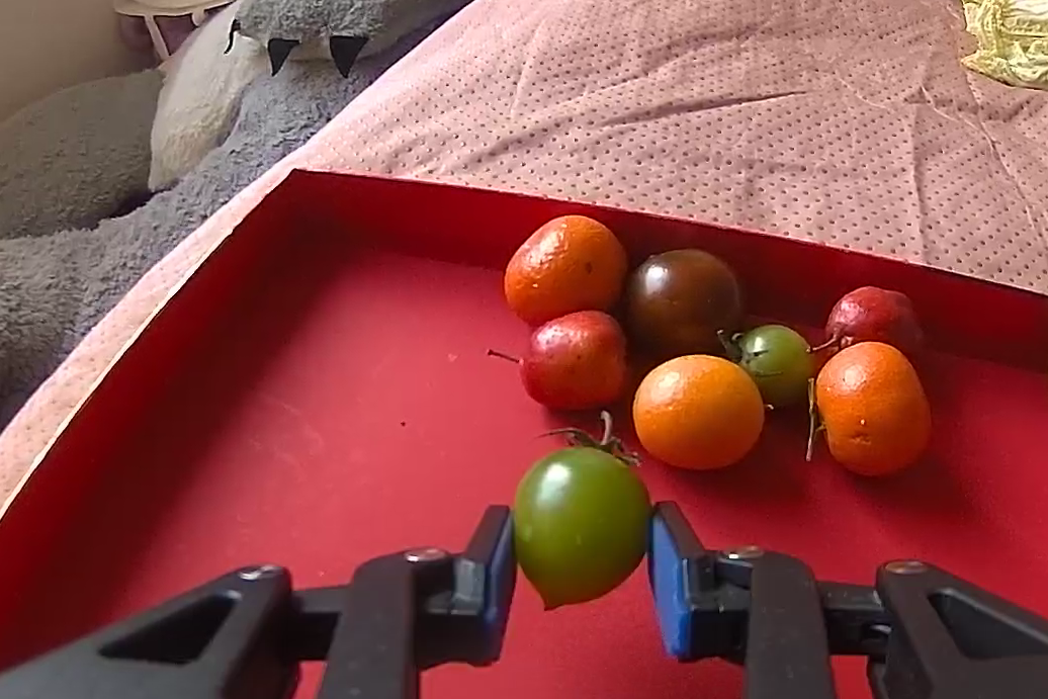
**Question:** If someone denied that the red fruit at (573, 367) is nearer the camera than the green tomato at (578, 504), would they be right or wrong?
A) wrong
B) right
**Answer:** B

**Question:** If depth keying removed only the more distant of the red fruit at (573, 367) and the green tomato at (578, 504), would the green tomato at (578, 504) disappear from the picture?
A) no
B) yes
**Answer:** A

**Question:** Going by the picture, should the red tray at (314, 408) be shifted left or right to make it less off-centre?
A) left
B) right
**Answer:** B

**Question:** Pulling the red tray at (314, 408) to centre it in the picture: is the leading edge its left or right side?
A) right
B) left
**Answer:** A

